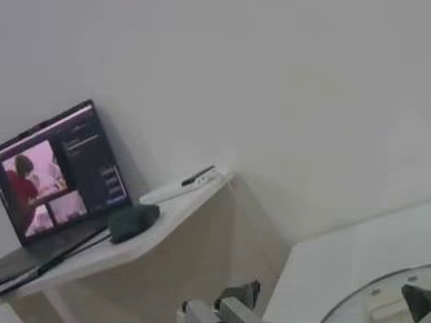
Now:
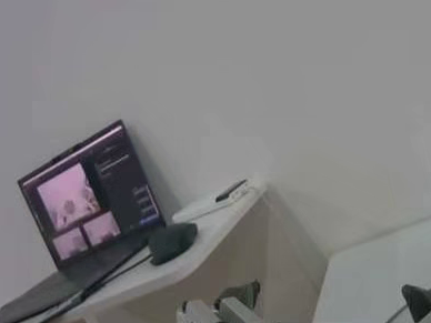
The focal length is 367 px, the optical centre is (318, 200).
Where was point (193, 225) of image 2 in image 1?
[156, 207]
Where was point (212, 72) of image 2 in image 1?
[184, 58]
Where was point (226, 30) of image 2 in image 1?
[199, 17]
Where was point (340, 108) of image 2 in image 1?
[307, 101]
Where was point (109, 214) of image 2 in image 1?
[76, 193]
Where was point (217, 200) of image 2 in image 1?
[182, 184]
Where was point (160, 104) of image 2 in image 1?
[131, 87]
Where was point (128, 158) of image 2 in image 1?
[97, 138]
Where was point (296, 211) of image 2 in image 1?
[261, 199]
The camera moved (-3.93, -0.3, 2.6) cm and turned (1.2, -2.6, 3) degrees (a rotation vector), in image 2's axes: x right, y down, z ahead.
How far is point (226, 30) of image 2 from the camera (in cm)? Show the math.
Same point in image 1: (199, 17)
Lens distortion: small
Without the rotation = (199, 17) rotated by (-1.2, 2.6, -3) degrees = (209, 35)
Shift in x = 209 - 226 = -17 px
Pixels from centre = 209 - 318 = -109 px
Depth = (focal length * move right - pixels from centre * move ahead) / shift = (367 * (-3.93) - (-109) * 2.6) / (-17) = (-1442.31 - (-283.4)) / (-17) = -1158.91 / (-17) = 68.2 cm
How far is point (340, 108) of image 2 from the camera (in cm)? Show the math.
Same point in image 1: (307, 101)
Lens distortion: small
Without the rotation = (307, 101) rotated by (-1.2, 2.6, -3) degrees = (319, 110)
Shift in x = 319 - 340 = -21 px
Pixels from centre = 319 - 318 = 1 px
Depth = (focal length * move right - pixels from centre * move ahead) / shift = (367 * (-3.93) - 1 * 2.6) / (-21) = (-1442.31 - 2.6) / (-21) = -1444.91 / (-21) = 68.8 cm
